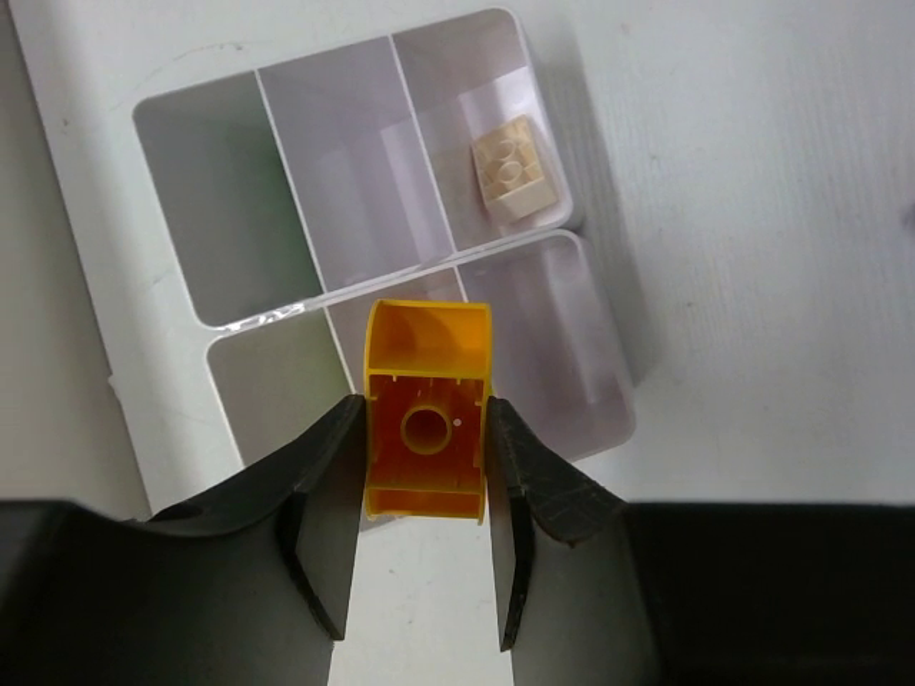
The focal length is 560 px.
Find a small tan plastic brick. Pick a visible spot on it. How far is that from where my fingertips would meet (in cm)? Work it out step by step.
Where the fingertips would meet: pixel (426, 411), depth: about 14.9 cm
Small tan plastic brick: pixel (516, 189), depth: about 27.5 cm
Forward = object depth - fingertip depth = 27.5 - 14.9 = 12.6 cm
Right of the fingertips: about 4.0 cm
Down from the fingertips: about -9.5 cm
Straight-line distance = sqrt(forward^2 + right^2 + down^2) = sqrt(12.6^2 + 4.0^2 + (-9.5)^2) = 16.3 cm
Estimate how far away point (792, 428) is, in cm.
28.0
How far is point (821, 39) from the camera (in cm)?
25.1
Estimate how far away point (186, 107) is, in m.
0.228
